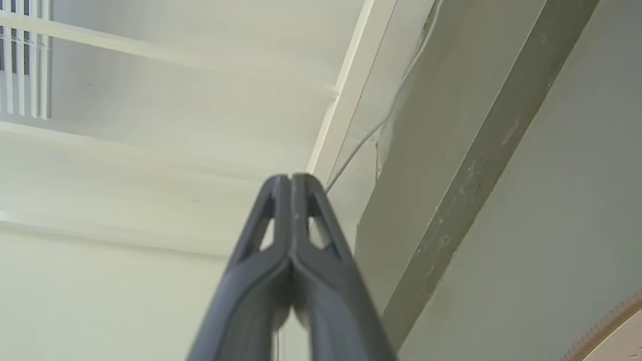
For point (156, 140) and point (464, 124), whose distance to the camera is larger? point (156, 140)
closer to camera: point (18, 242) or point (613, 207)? point (613, 207)
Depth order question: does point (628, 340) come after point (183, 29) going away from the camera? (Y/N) N.
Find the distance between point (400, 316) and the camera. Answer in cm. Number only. 91.5
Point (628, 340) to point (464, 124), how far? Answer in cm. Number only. 40.2
